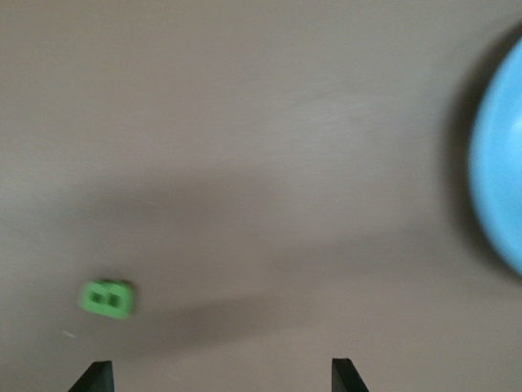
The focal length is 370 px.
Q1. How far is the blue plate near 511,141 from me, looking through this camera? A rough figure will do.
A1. 24 centimeters

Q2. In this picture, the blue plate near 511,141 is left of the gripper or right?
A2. right

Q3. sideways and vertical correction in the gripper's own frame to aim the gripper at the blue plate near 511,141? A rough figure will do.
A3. 19 centimeters to the right; 11 centimeters up

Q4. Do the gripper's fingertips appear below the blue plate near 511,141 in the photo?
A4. yes

